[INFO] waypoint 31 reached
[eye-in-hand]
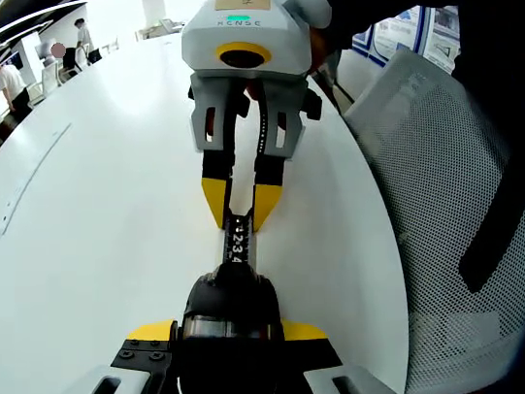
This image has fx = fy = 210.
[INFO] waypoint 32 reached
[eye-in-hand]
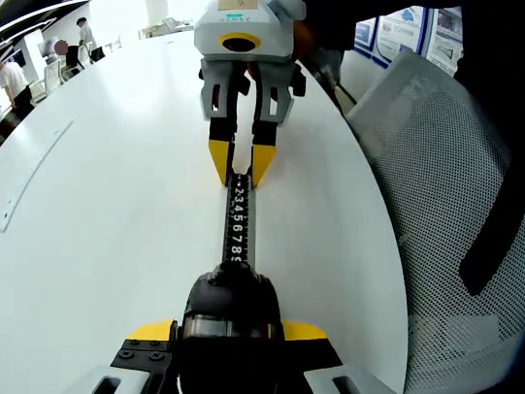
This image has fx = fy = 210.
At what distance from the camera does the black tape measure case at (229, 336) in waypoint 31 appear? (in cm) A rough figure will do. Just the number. 6
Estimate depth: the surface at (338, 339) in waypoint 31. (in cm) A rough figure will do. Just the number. 13
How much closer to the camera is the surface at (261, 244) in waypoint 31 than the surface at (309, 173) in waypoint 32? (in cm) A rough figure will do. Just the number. 6
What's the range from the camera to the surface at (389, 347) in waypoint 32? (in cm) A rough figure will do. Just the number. 13
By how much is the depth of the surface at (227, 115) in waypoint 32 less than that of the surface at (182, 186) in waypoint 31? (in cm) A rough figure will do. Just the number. 3
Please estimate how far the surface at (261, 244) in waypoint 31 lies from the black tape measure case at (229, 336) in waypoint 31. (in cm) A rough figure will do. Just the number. 12
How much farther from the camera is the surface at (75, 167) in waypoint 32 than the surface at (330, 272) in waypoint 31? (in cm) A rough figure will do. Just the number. 5
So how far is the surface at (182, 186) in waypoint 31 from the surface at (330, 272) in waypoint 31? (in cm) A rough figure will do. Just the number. 17
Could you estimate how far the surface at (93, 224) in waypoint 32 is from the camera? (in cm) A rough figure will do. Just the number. 17
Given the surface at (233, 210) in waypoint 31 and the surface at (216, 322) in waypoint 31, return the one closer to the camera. surface at (216, 322) in waypoint 31
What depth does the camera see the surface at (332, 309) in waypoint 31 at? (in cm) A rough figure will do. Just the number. 15
